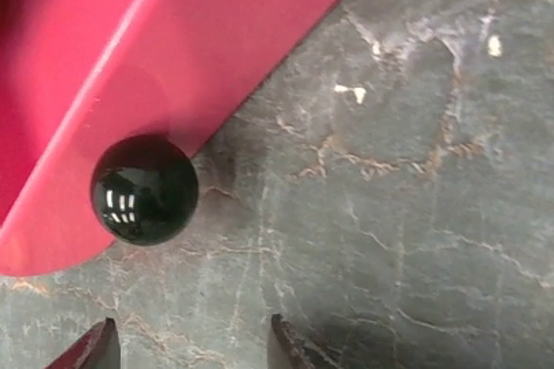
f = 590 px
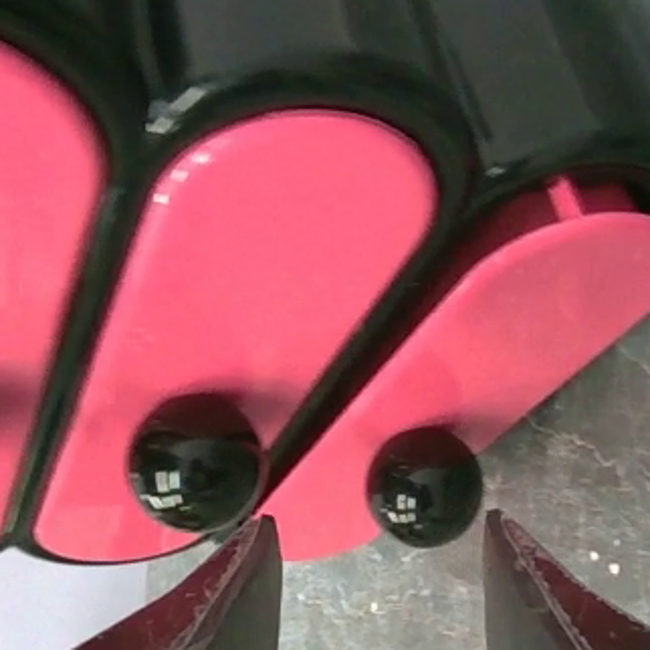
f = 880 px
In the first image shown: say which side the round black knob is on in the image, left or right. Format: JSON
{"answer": "left"}
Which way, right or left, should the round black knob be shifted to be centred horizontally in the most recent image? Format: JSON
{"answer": "left"}
